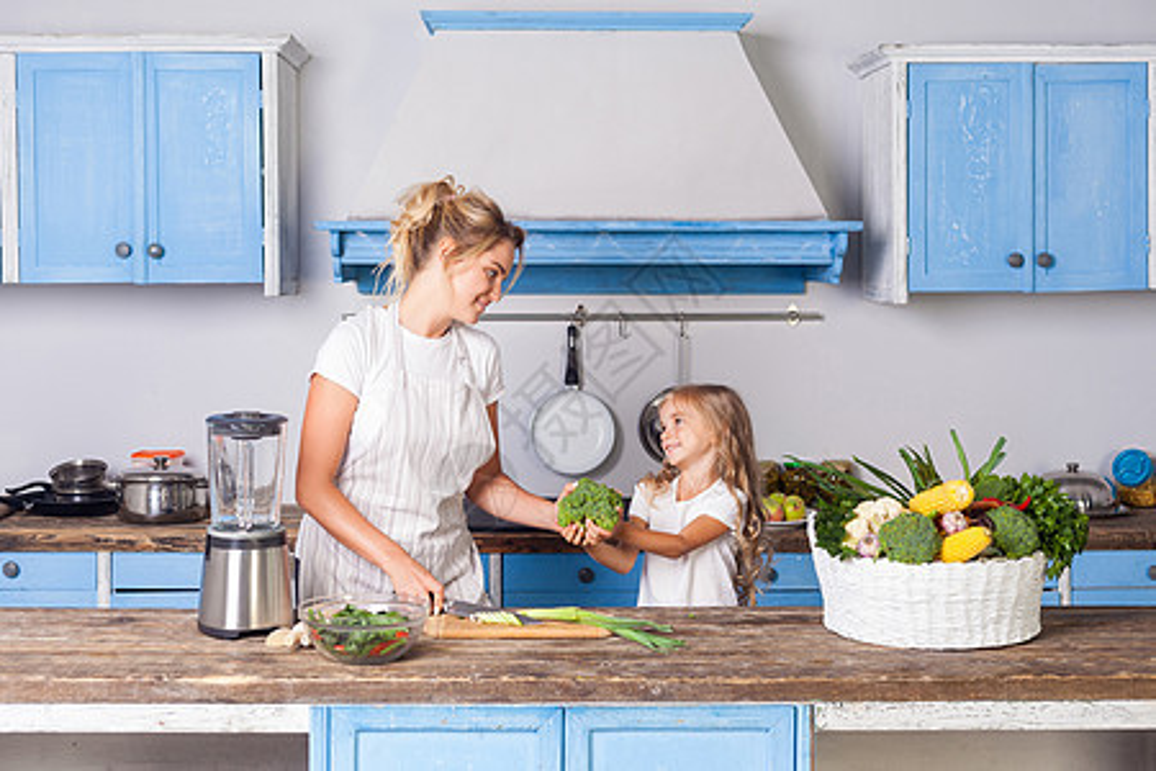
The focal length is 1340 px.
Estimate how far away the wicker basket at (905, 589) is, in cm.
223.2
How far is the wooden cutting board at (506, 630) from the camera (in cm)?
233.8
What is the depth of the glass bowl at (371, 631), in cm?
213.5
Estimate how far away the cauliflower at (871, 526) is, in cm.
226.0
